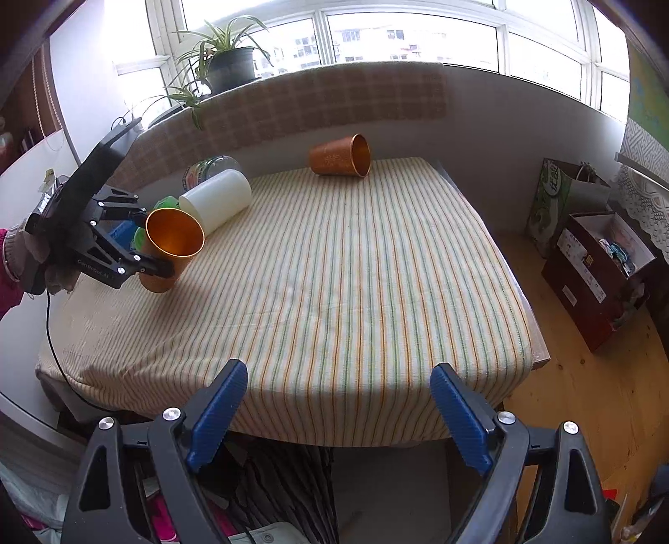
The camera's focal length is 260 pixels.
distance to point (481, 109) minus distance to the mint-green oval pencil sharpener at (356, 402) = No mint-green oval pencil sharpener in view
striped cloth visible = Yes
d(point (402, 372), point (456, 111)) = 512 millimeters
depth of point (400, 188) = 350 millimeters
